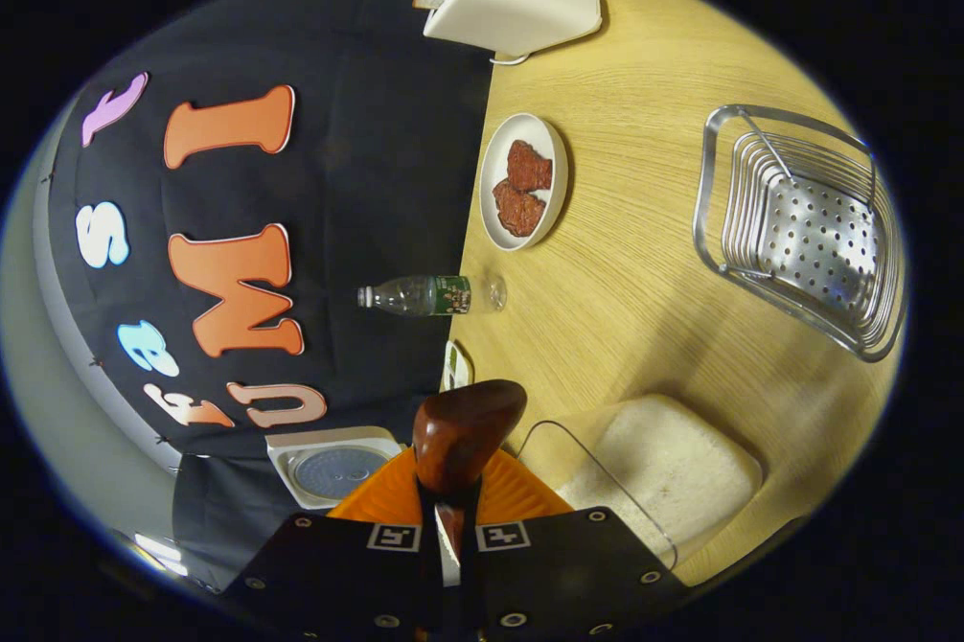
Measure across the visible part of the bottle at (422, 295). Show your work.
Physical size ≈ 22.0 cm
Endpoints: (358, 295), (505, 295)
Size in the image = 505 - 358 = 147 px
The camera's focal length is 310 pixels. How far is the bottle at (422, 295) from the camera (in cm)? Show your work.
Distance = focal length × physical size / size in the image = 310 × 22.0 / 147 = 46.4 cm
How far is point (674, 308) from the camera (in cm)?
18.5
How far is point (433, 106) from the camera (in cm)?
49.6
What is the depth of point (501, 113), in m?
0.410
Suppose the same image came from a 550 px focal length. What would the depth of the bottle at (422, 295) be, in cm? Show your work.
Distance = focal length × physical size / size in the image = 550 × 22.0 / 147 = 82.3 cm
